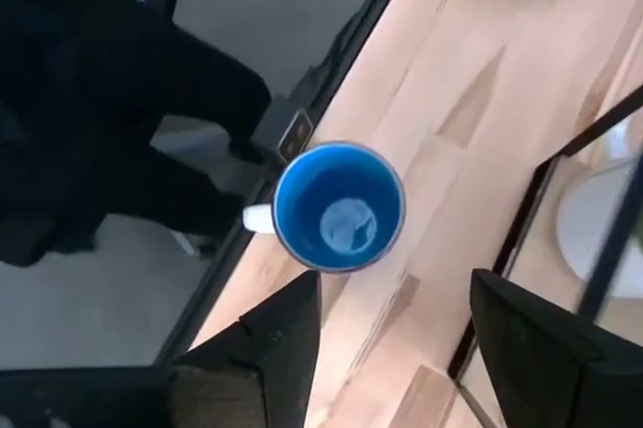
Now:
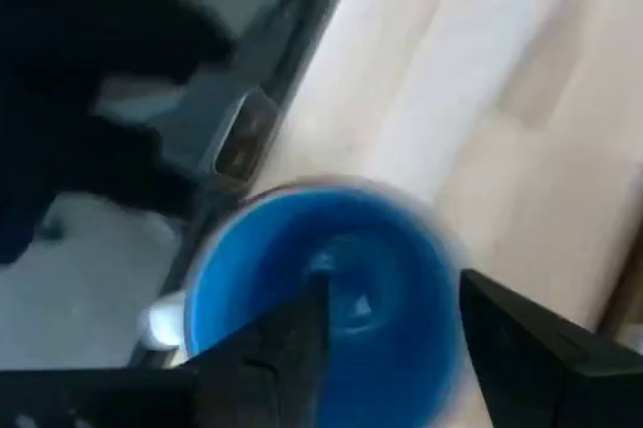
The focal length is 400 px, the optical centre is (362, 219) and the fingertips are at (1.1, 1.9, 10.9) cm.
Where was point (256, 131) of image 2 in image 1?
[300, 135]
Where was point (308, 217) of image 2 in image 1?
[334, 173]
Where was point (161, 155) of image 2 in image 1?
[252, 138]
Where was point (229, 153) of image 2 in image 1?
[287, 143]
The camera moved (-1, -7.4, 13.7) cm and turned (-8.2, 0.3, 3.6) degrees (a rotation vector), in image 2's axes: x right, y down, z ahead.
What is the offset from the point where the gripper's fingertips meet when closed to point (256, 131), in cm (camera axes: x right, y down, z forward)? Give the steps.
In image 1: (300, 135)
Lens distortion: small
Corrected for the turn = (300, 135) rotated by (8.2, -0.3, -3.6) degrees = (288, 77)
Parallax in y = 77 - 131 = -54 px
Pixels from centre = 77 - 219 = -142 px
Depth = (focal length * move down - pixels from centre * move ahead) / parallax = (400 * (-7.4) - (-142) * 13.7) / (-54) = (-2960 - (-1945.4)) / (-54) = -1014.6 / (-54) = 18.8 cm
Right of the camera = (x - centre x) * depth / focal length = (256 - 362) * 18.8 / 400 = -5.0 cm
Down from the camera = (y - centre y) * depth / focal length = (131 - 219) * 18.8 / 400 = -4.1 cm
Offset = (right, down, depth) - fingertips = (-5.0, -4.1, 18.8) - (1.1, 1.9, 10.9) = (-6.1, -6.0, 7.9) cm
Between the fingers? no
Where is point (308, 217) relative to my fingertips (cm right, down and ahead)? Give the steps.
In image 1: (334, 173)
Lens distortion: small
Corrected for the turn = (334, 173) rotated by (8.2, -0.3, -3.6) degrees = (326, 116)
Parallax in y = 116 - 217 = -101 px
Pixels from centre = 116 - 219 = -103 px
Depth = (focal length * move down - pixels from centre * move ahead) / parallax = (400 * (-7.4) - (-103) * 13.7) / (-101) = (-2960 - (-1411.1)) / (-101) = -1548.9 / (-101) = 15.3 cm
Right of the camera = (x - centre x) * depth / focal length = (308 - 362) * 15.3 / 400 = -2.1 cm
Down from the camera = (y - centre y) * depth / focal length = (217 - 219) * 15.3 / 400 = -0.1 cm
Offset = (right, down, depth) - fingertips = (-2.1, -0.1, 15.3) - (1.1, 1.9, 10.9) = (-3.2, -2.0, 4.4) cm
Between the fingers? no
